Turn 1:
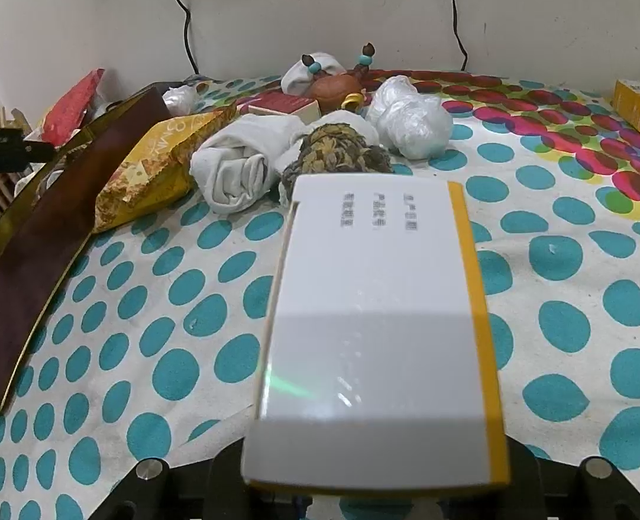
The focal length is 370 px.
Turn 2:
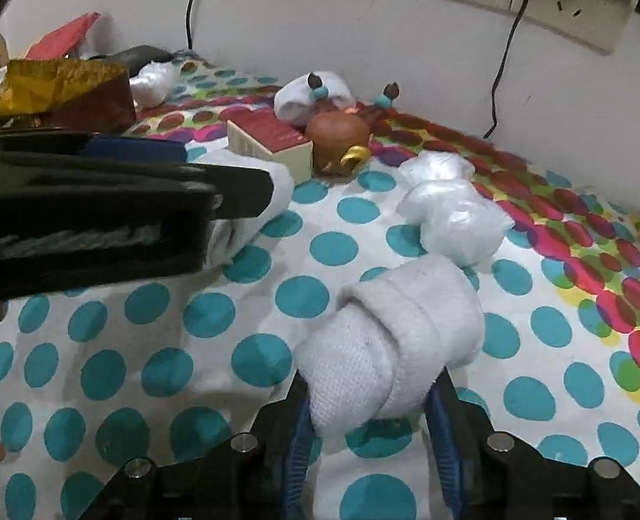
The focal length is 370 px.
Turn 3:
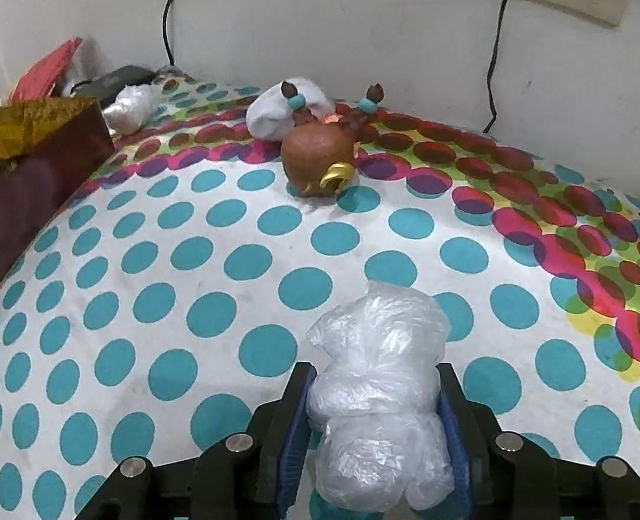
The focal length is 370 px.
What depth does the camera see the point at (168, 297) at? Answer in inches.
~6.7 in
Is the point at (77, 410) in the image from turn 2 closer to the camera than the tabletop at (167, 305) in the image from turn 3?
yes
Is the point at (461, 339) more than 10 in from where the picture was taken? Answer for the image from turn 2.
no
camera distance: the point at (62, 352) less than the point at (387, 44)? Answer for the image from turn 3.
yes
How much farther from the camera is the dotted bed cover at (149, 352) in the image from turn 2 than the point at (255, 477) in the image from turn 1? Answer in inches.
3.2 in
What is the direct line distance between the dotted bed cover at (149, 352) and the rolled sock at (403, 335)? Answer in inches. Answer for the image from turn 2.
~4.3 in
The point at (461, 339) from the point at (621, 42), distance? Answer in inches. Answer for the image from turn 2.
~10.2 in
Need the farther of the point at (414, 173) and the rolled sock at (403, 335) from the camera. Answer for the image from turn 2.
the point at (414, 173)
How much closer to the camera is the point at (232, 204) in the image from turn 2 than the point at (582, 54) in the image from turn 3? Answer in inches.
1.4 in
